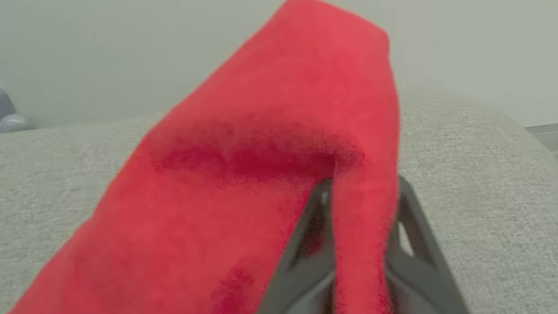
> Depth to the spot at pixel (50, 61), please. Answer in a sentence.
The estimated depth of the spot at pixel (50, 61) from the camera is 565 mm.
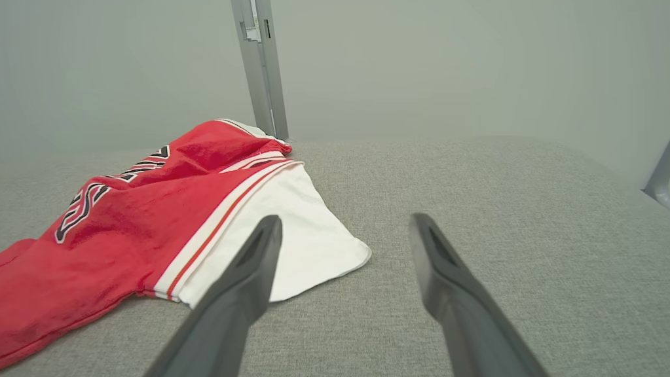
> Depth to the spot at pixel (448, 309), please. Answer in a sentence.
The estimated depth of the spot at pixel (448, 309) from the camera is 77 mm.
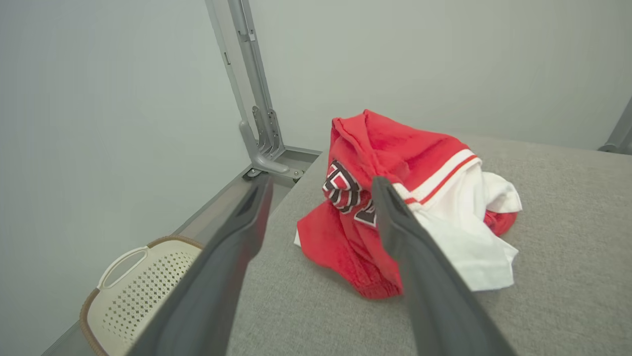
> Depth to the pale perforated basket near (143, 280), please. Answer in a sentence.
The estimated depth of the pale perforated basket near (143, 280) from the camera is 511 mm.
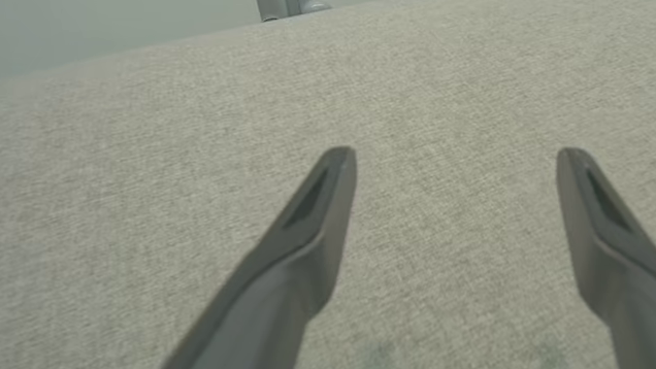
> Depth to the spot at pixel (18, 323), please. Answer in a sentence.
The estimated depth of the spot at pixel (18, 323) from the camera is 163 mm.
